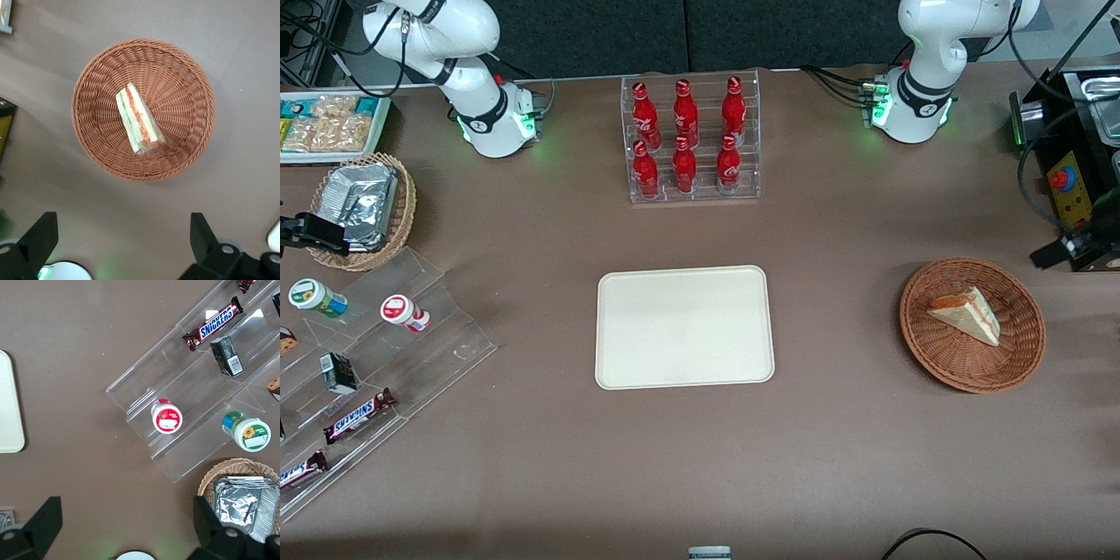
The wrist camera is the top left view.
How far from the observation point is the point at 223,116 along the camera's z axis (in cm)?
49.5

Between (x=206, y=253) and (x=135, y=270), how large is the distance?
0.616 metres

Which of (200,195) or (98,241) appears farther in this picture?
(98,241)

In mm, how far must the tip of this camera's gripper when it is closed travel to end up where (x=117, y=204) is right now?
441

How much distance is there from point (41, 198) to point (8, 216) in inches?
4.88

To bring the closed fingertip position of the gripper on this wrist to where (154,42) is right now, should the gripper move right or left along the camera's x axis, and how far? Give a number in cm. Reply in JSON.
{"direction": "right", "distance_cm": 3.7}

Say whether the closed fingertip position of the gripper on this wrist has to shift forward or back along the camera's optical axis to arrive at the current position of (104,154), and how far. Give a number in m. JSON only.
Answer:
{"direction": "forward", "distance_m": 0.353}

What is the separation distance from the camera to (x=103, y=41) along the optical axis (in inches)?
19.03

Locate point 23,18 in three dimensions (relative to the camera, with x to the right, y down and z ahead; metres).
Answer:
(-0.251, -0.260, 0.490)

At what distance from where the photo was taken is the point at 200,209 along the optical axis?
56.2 centimetres

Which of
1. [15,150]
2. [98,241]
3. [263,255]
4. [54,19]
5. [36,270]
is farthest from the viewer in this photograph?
[98,241]

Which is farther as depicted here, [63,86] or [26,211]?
[26,211]

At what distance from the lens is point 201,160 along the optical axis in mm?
528

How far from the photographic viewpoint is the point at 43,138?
0.561 metres

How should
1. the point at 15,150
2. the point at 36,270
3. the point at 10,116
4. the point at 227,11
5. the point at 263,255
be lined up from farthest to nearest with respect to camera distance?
the point at 15,150 > the point at 10,116 > the point at 227,11 > the point at 36,270 > the point at 263,255

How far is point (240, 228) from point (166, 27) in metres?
0.507

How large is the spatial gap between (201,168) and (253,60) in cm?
25.8

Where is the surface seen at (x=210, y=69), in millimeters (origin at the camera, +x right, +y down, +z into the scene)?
(148, -147, 472)

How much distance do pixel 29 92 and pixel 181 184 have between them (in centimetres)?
42.4

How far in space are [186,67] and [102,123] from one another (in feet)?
0.723

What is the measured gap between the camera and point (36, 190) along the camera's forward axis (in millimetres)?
605

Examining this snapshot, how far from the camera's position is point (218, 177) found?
53.4 centimetres

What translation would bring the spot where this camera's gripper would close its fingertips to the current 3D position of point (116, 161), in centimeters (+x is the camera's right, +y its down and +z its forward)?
(-4.4, -0.6, 35.6)

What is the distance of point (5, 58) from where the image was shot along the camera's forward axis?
1.701 feet

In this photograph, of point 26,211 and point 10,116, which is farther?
point 26,211

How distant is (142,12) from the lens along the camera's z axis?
1.507 ft

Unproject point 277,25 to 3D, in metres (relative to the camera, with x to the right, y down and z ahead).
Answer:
(0.268, -0.223, 0.437)
